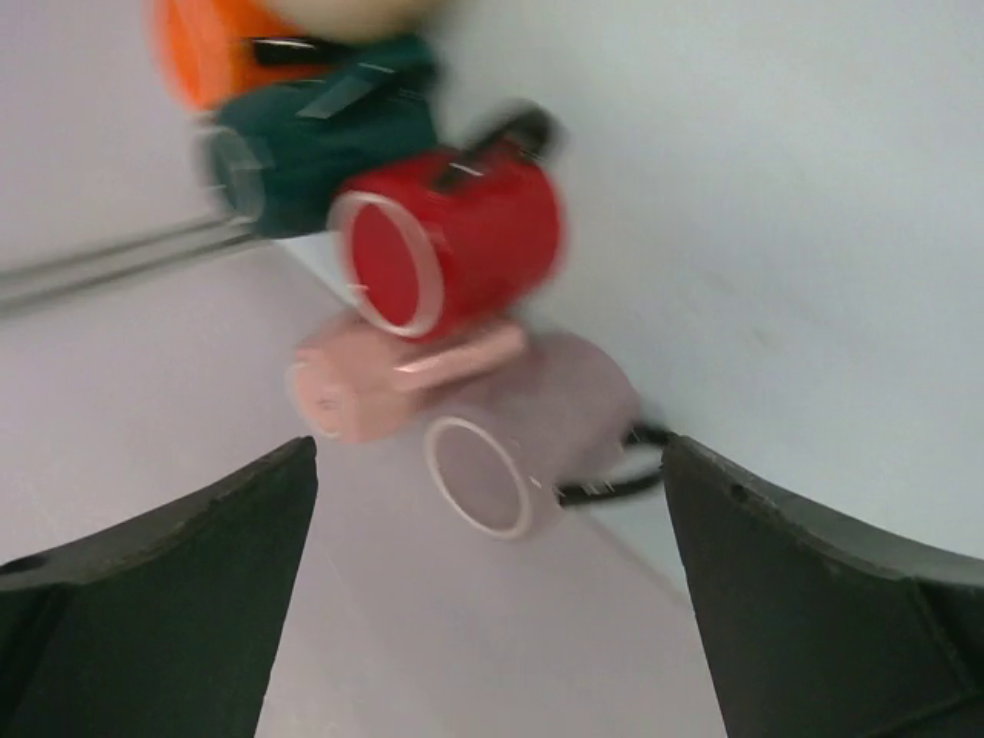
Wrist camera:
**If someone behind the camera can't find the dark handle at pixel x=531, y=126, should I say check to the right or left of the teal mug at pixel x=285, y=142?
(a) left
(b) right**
b

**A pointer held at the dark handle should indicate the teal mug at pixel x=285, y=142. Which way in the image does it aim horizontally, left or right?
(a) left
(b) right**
a

